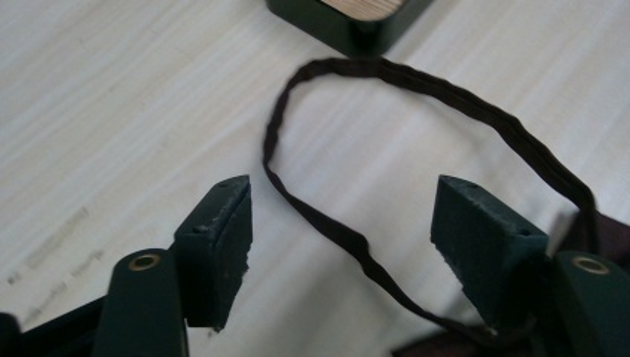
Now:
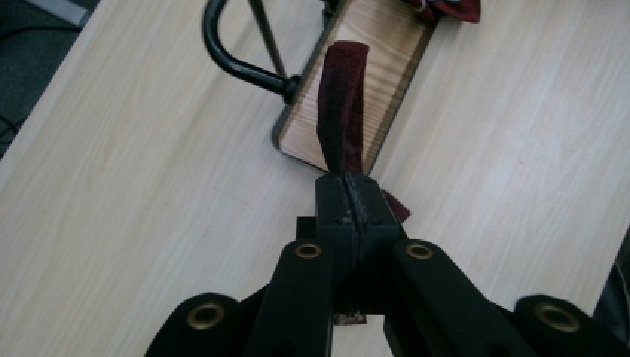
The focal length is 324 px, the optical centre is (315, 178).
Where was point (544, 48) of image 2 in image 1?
out of view
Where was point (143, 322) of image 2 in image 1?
out of view
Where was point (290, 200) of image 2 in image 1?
[257, 64]
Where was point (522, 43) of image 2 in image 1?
out of view
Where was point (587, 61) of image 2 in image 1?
out of view
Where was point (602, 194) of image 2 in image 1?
out of view
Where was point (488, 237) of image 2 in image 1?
[588, 182]
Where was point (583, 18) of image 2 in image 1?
out of view
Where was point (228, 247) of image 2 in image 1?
[138, 111]
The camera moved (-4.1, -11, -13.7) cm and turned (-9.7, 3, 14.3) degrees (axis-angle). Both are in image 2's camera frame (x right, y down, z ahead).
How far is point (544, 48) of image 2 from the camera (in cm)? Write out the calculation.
Match in image 1: out of view, so can't triangulate
Depth by eye: about 31.5 cm
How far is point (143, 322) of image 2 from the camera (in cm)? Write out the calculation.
Match in image 1: out of view, so can't triangulate
Depth by eye: about 31.4 cm
